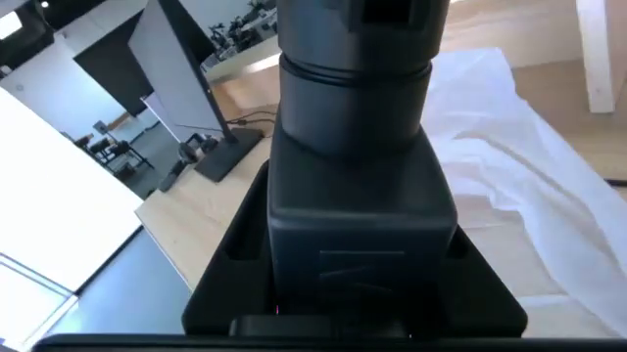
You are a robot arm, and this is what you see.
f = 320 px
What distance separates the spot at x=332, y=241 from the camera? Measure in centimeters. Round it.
6 centimeters
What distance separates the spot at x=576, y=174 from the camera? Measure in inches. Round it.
8 inches
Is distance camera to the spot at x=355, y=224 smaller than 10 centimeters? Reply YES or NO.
YES
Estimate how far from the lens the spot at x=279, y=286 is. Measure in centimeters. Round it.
7 centimeters
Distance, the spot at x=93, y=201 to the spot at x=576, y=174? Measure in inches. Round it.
135 inches
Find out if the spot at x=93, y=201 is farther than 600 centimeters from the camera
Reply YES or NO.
NO
